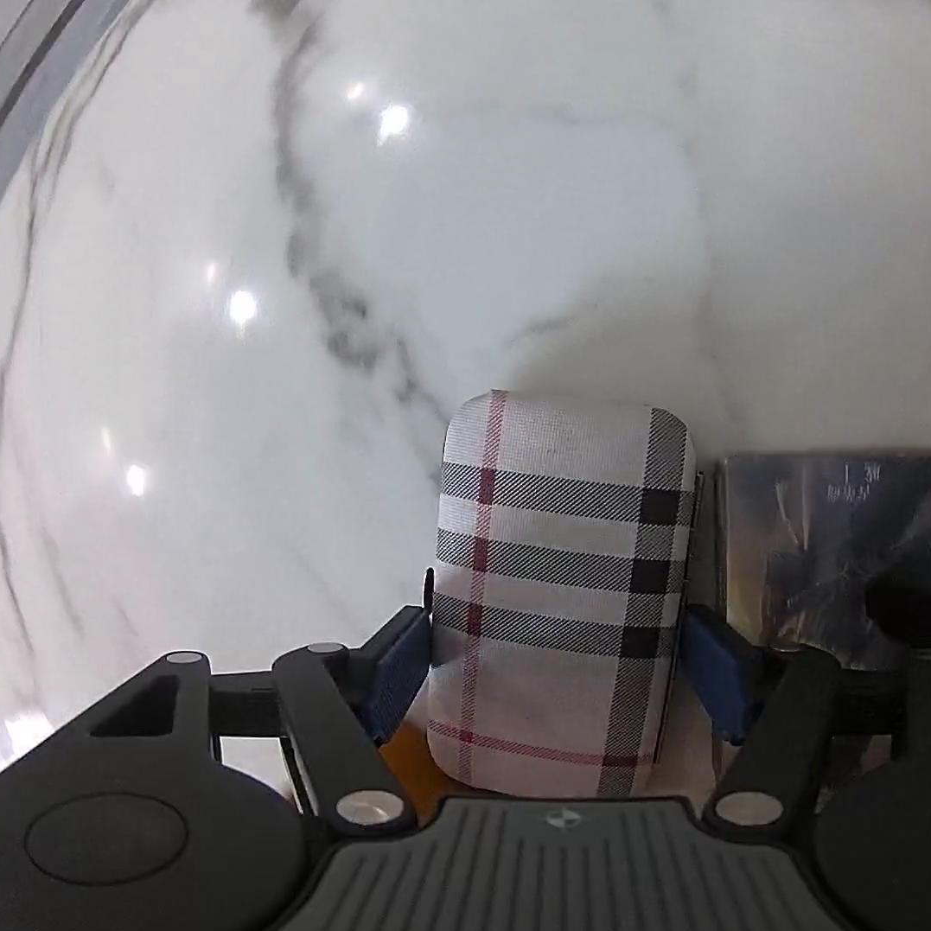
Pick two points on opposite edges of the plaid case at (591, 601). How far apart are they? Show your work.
True span ~ 5.3 cm
Endpoints: (432, 585), (680, 610)
Span in pixels = sqrt((680 - 432)**2 + (610 - 585)**2) = 249 px
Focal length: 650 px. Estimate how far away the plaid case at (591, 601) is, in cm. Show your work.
Depth = focal length * true span / span in pixels = 650 * 5.3 / 249 = 13.8 cm
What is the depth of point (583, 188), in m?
0.154
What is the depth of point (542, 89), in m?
0.153
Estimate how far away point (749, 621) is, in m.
0.123
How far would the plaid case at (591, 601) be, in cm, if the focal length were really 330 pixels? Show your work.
Depth = focal length * true span / span in pixels = 330 * 5.3 / 249 = 7.0 cm
